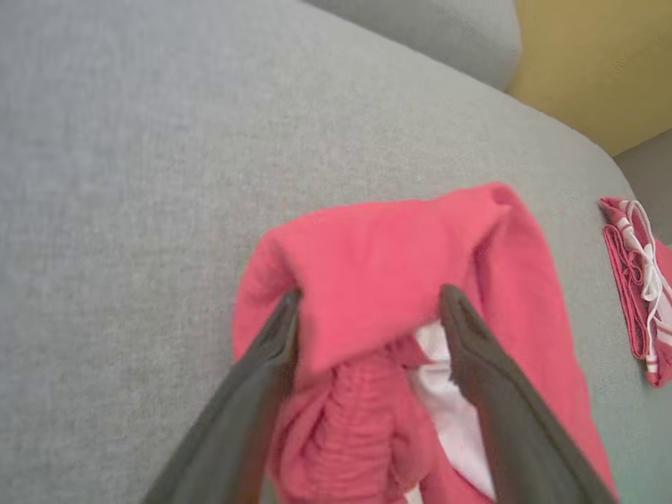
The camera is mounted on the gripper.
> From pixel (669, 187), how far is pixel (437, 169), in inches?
About 28.6 in apart.
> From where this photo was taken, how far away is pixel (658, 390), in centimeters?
Depth: 30.3 cm.
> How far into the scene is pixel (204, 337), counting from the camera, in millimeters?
136 mm.
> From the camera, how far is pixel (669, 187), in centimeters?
Pixel (669, 187) sits about 62.1 cm away.
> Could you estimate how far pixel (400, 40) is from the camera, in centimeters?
Somewhere near 45.5 cm.
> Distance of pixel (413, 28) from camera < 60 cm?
yep
